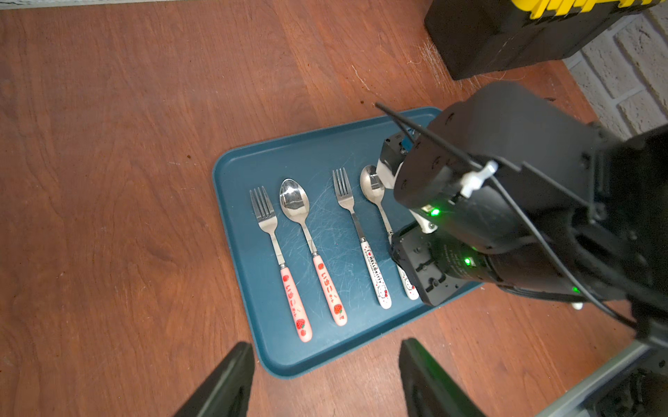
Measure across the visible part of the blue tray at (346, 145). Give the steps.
True size ≈ 27.4 cm
Opposite edges: (300, 134), (350, 351)
Size in the image = sqrt((350 - 300)^2 + (351 - 134)^2) = 223 px
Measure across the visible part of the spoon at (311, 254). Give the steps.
True size ≈ 17.1 cm
Opposite edges: (286, 179), (333, 317)
Size in the image = sqrt((333 - 286)^2 + (317 - 179)^2) = 146 px
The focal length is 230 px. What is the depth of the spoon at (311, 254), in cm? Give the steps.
Depth = focal length * true size / size in the image = 230 * 17.1 / 146 = 26.9 cm
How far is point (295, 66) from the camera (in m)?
0.38
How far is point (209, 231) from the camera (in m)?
0.29
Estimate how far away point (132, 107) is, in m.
0.31
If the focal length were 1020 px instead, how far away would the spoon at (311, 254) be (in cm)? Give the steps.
Depth = focal length * true size / size in the image = 1020 * 17.1 / 146 = 119.5 cm
